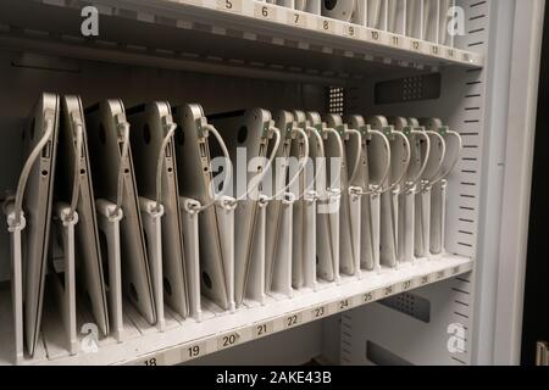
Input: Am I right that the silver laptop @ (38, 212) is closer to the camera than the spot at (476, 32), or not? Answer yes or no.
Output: Yes
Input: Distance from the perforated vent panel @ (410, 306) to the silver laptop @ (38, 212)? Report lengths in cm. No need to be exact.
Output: 62 centimeters
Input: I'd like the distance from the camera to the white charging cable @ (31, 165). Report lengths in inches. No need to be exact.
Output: 18 inches
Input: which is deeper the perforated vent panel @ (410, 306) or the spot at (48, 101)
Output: The perforated vent panel @ (410, 306)
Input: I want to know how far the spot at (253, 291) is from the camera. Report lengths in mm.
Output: 621 millimeters
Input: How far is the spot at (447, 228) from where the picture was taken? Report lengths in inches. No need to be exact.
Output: 32 inches
